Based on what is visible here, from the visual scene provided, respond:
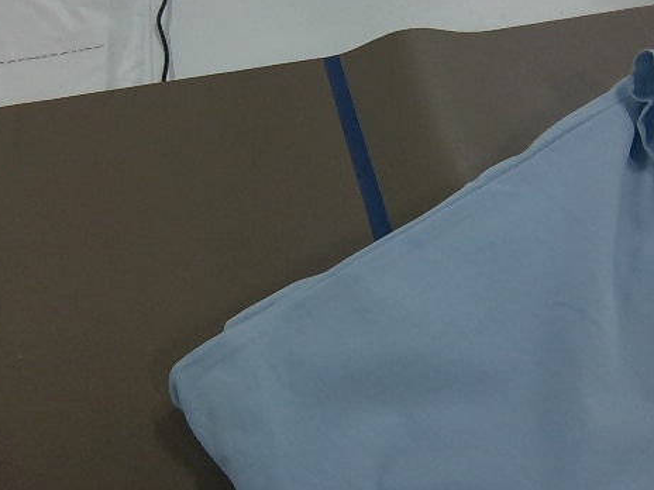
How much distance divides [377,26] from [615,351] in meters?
0.377

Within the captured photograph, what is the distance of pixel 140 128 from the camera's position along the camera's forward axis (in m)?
0.379

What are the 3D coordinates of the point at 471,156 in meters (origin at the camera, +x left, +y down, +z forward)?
(-0.080, -0.049, 0.365)

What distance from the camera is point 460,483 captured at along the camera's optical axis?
0.895ft

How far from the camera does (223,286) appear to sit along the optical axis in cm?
32.4

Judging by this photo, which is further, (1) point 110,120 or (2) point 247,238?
(1) point 110,120

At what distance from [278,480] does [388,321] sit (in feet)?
0.271

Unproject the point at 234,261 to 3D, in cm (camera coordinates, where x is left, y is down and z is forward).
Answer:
(4.7, 0.8, 33.1)

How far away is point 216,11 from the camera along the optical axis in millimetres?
588

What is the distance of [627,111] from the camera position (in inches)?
14.17

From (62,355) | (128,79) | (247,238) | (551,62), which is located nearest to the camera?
(62,355)

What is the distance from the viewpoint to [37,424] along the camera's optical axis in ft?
0.951

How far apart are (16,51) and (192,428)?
43.7 centimetres

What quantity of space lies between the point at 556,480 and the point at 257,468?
4.81 inches

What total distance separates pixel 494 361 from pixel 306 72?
0.208 m

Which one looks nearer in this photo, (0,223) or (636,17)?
(0,223)

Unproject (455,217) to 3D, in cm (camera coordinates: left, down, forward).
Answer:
(-6.4, -1.4, 32.4)

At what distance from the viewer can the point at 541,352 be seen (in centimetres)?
30.2

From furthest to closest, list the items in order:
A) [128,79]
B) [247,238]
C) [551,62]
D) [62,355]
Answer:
[128,79]
[551,62]
[247,238]
[62,355]

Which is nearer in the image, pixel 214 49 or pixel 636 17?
pixel 636 17

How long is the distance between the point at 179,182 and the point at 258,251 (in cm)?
6.4

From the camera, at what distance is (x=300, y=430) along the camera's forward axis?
10.79 inches

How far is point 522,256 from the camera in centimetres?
32.8
